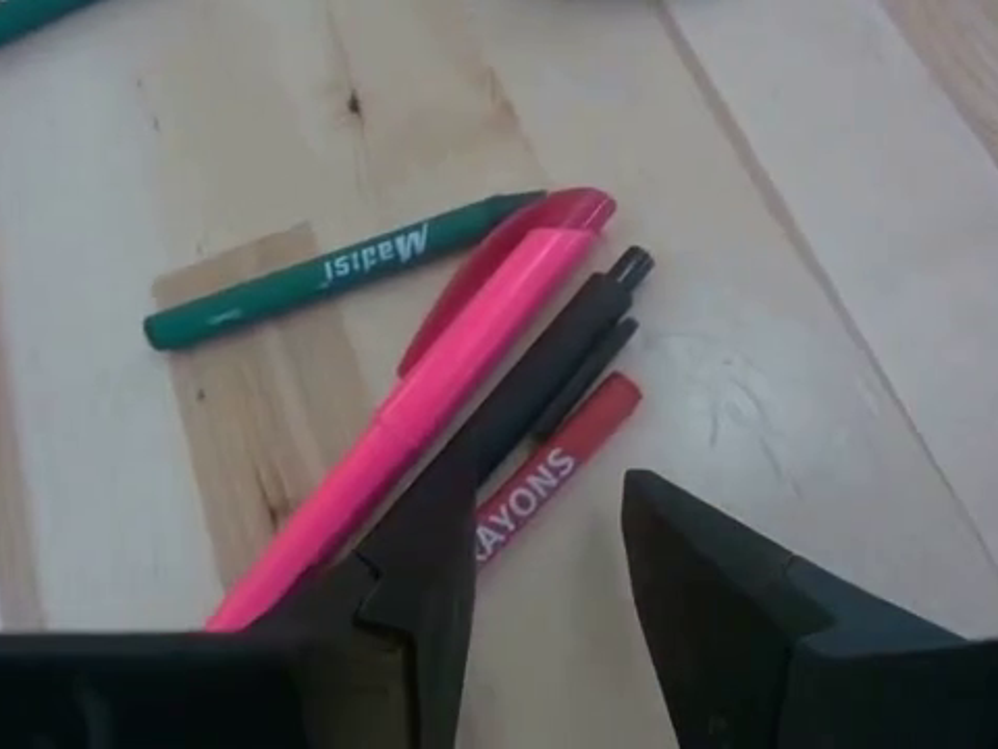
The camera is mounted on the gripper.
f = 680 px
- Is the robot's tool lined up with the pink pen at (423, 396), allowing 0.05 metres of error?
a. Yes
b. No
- a
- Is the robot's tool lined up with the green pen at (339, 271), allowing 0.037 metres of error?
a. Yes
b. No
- b
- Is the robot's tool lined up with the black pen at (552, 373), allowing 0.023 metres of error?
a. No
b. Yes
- b
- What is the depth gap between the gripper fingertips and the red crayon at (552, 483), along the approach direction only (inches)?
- 0.5 inches.
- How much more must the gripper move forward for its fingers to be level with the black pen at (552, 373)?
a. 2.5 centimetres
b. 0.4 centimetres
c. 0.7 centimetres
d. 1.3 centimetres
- a
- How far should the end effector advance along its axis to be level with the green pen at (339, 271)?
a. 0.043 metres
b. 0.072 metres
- a
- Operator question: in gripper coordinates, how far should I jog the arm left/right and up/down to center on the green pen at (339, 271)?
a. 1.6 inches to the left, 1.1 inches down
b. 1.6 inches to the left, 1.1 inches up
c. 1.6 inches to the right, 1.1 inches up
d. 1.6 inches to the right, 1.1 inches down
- b
